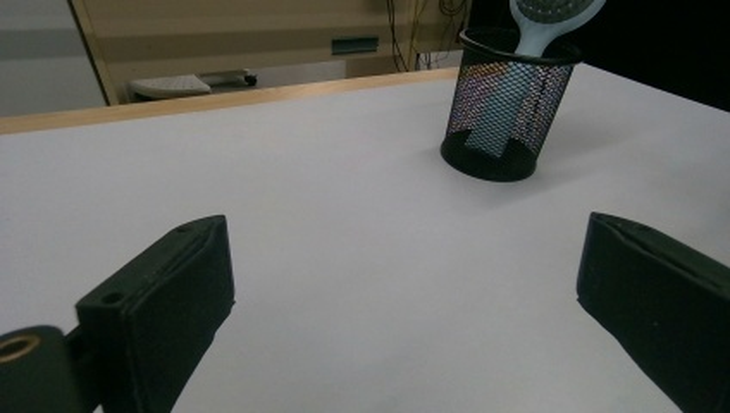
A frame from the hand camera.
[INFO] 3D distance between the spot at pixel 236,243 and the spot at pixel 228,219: 2.6 centimetres
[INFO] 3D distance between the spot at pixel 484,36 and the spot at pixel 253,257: 24.4 centimetres
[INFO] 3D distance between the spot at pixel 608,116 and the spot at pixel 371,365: 42.4 centimetres
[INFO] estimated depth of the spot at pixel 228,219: 24.4 centimetres
